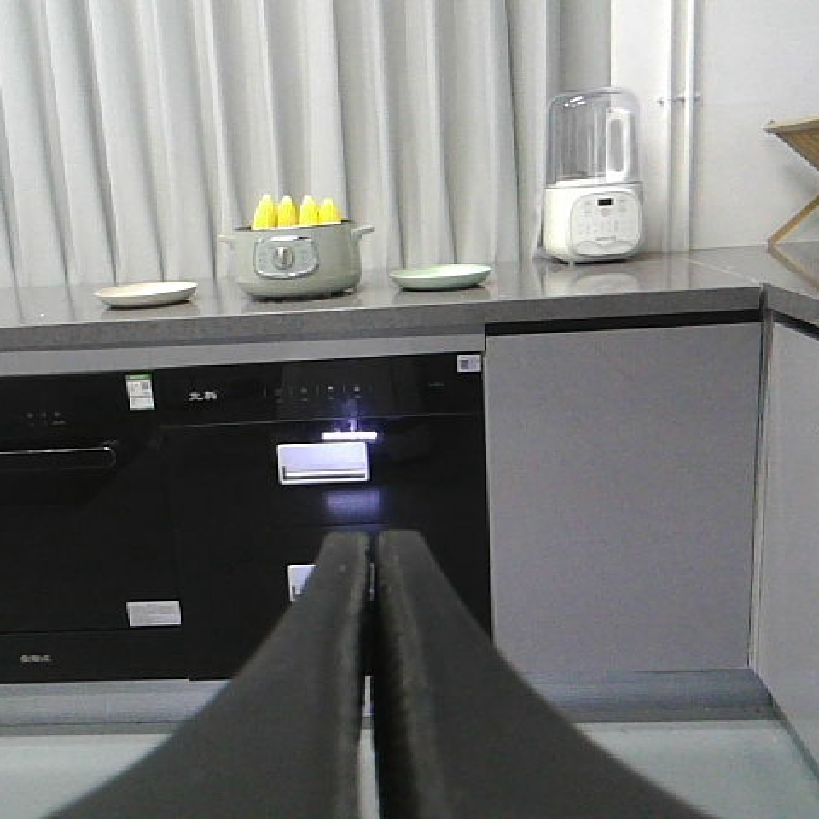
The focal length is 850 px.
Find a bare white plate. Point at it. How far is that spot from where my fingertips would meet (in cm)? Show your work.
Where the fingertips would meet: at (376, 595), depth ≈ 12.0 cm
Bare white plate: at (142, 294), depth ≈ 160.5 cm
Ahead = object depth − fingertip depth = 160.5 − 12.0 = 148.5 cm
Right of the fingertips ≈ -43.8 cm
Down from the fingertips ≈ -19.8 cm
Straight-line distance = √(ahead² + right² + down²) = √(148.5² + (-43.8)² + (-19.8)²) = 156.1 cm
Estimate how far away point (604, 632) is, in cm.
157.7
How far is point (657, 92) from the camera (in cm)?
190.9
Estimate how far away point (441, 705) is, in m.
0.076
